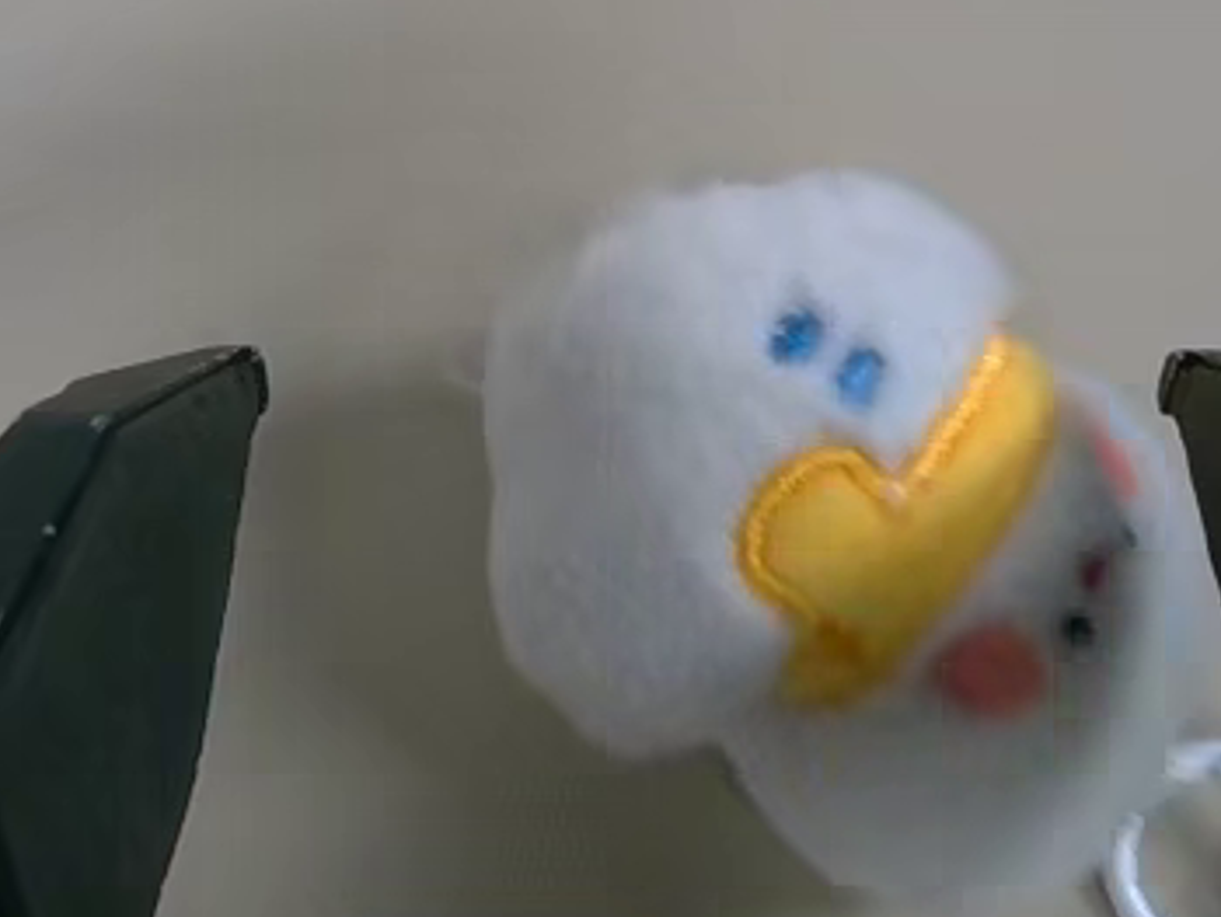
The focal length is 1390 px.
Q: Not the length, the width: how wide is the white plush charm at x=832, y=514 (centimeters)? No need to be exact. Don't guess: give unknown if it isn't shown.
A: 6
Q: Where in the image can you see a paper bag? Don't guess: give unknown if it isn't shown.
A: unknown
